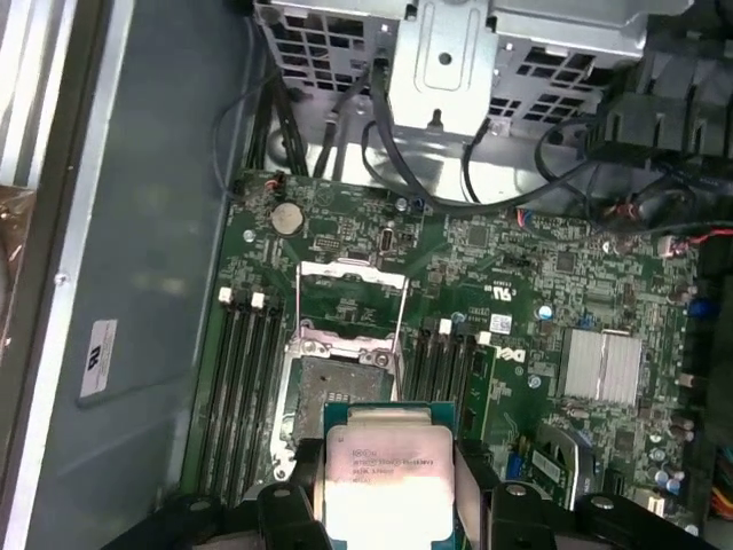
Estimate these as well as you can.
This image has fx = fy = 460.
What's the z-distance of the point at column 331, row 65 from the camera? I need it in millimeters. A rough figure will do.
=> 275
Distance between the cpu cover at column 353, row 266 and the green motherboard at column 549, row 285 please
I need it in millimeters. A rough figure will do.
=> 133
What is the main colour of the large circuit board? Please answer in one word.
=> Green
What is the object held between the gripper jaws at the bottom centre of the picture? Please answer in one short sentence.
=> It is a computer processor.
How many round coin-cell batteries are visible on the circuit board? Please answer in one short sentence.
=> There is one round coin-cell battery visible.
